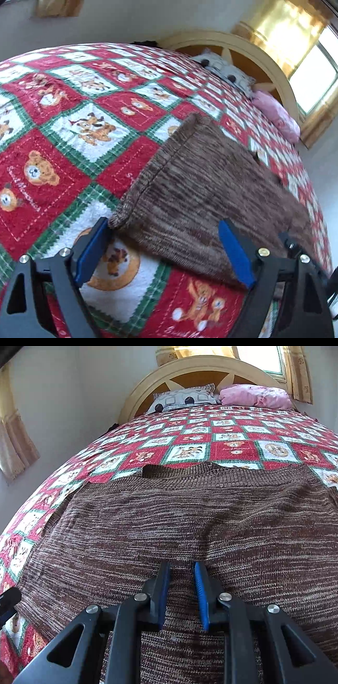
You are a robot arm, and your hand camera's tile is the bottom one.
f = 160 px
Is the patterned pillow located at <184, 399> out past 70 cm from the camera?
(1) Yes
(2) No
(1)

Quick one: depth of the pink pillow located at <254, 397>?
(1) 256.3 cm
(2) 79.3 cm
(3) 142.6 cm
(2)

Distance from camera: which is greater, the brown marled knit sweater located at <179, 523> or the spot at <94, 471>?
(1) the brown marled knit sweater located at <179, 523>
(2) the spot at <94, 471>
(2)

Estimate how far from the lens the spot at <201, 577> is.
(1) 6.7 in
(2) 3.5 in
(2)

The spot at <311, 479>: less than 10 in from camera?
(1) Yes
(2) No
(1)

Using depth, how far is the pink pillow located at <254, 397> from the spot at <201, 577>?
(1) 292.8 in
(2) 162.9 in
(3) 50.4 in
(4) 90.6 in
(3)

